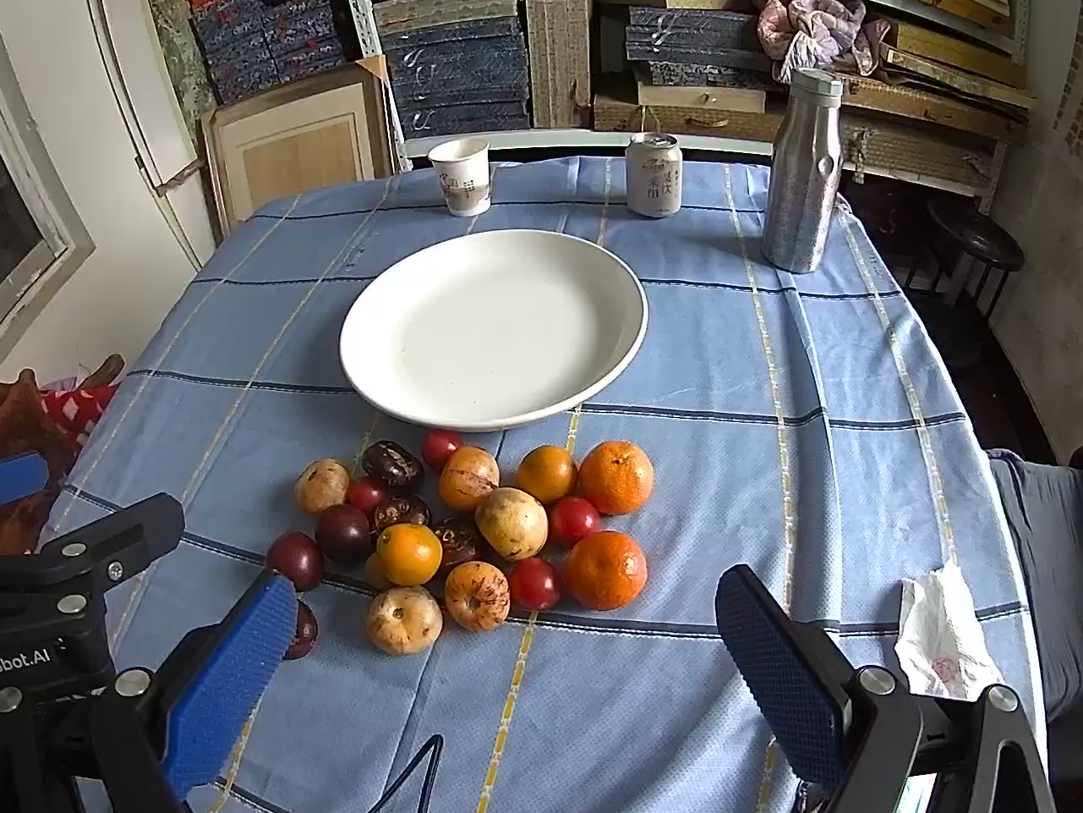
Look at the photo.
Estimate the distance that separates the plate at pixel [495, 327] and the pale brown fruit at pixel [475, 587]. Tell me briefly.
~245 mm
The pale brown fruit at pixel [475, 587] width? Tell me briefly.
Roughly 36 mm.
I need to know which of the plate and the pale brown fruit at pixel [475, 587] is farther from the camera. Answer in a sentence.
The plate lies farther out.
